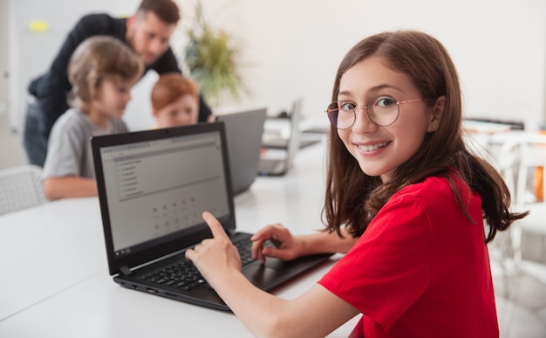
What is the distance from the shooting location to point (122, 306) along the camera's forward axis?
105 centimetres

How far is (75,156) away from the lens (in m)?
2.09

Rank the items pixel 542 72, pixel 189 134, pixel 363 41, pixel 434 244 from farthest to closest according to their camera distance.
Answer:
pixel 542 72 > pixel 189 134 > pixel 363 41 > pixel 434 244

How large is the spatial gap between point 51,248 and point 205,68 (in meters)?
3.77

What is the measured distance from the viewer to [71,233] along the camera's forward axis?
1530 millimetres

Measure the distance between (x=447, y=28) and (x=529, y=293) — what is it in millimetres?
2403

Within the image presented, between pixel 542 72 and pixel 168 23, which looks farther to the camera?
pixel 542 72

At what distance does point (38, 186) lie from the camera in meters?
2.13

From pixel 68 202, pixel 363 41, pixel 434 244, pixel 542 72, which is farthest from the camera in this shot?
pixel 542 72

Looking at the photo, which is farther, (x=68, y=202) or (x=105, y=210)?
(x=68, y=202)

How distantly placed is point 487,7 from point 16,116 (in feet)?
11.7

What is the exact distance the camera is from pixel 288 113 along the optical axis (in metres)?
4.25

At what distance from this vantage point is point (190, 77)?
5.07 m

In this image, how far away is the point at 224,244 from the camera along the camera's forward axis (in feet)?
3.76

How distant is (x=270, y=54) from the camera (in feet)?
17.0

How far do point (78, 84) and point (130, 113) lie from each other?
2.29 m

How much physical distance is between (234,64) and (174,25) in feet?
7.33

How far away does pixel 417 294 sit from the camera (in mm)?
849

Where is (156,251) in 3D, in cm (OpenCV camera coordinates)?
(-25, 18, 124)

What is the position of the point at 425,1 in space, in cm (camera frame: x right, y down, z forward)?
(120, -132, 450)

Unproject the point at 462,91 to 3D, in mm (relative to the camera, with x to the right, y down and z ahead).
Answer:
(343, -140, 1037)

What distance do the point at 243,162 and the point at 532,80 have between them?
310 centimetres

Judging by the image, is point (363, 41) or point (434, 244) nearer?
point (434, 244)
